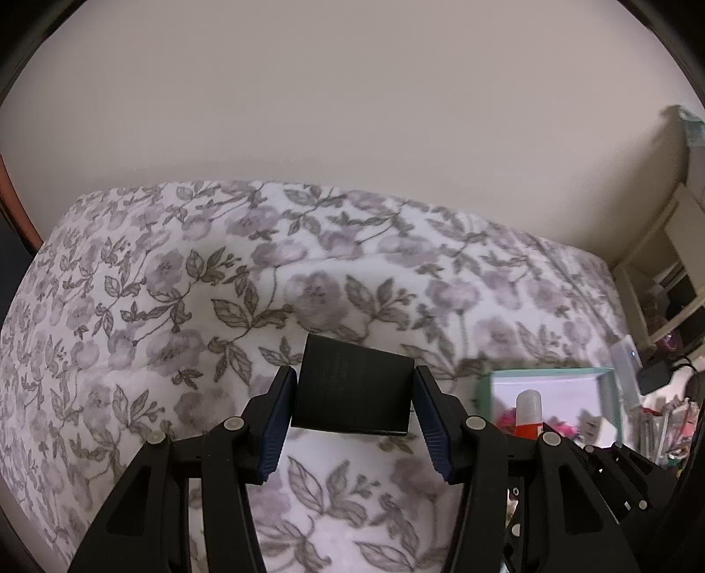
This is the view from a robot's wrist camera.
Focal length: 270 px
Q: Say which is nearer to the lens: the flat black box at pixel (353, 390) or the red bottle at pixel (528, 418).
A: the flat black box
Q: What's the range from the camera to pixel (431, 140) (centimetres)? No need to be exact. Say it as you would aloud.
A: thirty-two centimetres
Q: What distance separates the floral bedspread at pixel (176, 287) from the camera (centimetres)? No need to be exact. Say it as you would aloud.
A: twenty-eight centimetres
Q: how far away is pixel (233, 223) from the camera in this shot
I need it in centimetres. No need to be exact. Say it as you would aloud.
A: thirty-four centimetres
Q: Give me the range from the camera to pixel (127, 231). I need it in centimetres. No need to be exact. Say it as you would aloud.
A: thirty-two centimetres
Q: In this picture, how far from the camera is pixel (561, 205) (centimetres)? No need to be exact. Say it as you would aloud.
A: thirty-four centimetres
Q: Estimate the camera's range to pixel (480, 192). I need it in centimetres. No need to be exact. Say it as you would aloud.
A: thirty-six centimetres
Q: pixel (187, 107) further than 12 centimetres from cam
A: yes
